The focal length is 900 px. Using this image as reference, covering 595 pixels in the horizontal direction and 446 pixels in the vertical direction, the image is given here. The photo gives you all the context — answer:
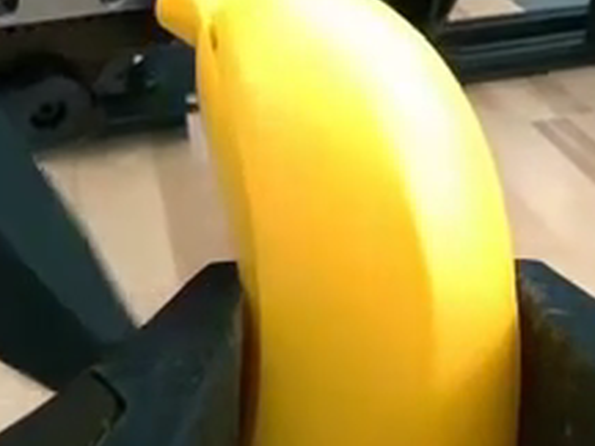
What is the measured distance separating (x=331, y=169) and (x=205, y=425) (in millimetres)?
29

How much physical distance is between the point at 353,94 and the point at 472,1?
0.673 m

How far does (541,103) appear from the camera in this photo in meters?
0.589

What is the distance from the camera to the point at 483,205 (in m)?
0.090

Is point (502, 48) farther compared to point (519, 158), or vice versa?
point (502, 48)

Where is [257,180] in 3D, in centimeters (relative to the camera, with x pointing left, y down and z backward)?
(0.4, -0.4, -9.2)

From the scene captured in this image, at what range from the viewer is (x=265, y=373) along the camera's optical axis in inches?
3.59

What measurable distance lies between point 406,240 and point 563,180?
44.1 centimetres

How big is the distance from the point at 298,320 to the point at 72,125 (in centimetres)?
9.4

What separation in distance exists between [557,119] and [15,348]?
509 mm

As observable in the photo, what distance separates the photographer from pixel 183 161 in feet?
1.778

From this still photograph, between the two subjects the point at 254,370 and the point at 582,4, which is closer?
the point at 254,370

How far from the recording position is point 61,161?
54.9cm

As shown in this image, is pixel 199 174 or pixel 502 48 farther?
pixel 502 48

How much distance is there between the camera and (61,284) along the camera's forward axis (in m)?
0.097

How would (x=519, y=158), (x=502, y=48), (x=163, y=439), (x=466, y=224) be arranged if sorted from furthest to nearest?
(x=502, y=48) > (x=519, y=158) > (x=466, y=224) > (x=163, y=439)

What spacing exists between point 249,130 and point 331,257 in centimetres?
1.6

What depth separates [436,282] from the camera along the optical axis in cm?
8.6

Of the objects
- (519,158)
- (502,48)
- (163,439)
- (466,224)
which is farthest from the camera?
(502,48)

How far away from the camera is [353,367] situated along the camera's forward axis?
8.8 cm

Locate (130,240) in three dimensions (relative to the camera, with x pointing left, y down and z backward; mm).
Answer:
(87, 9, -470)

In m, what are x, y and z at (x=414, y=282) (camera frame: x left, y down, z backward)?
(-0.011, 0.005, -0.086)

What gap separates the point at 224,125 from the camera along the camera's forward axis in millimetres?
97
